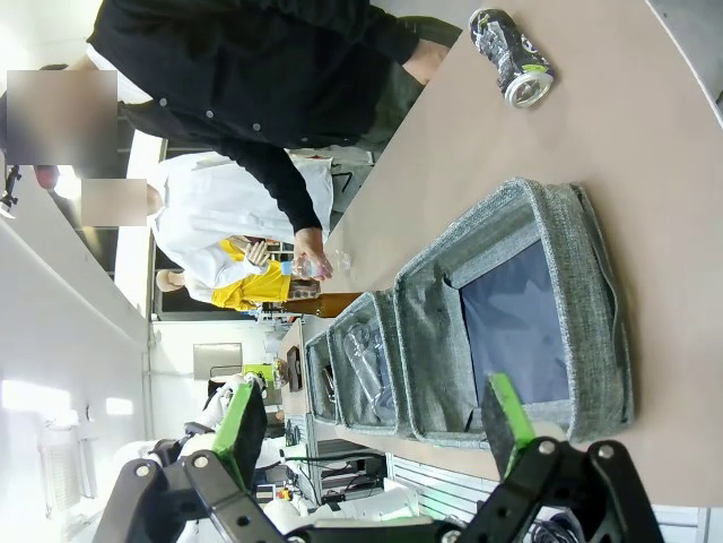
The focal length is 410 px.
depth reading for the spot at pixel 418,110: 0.65 m
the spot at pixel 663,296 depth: 0.26 m
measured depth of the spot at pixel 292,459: 2.32 m
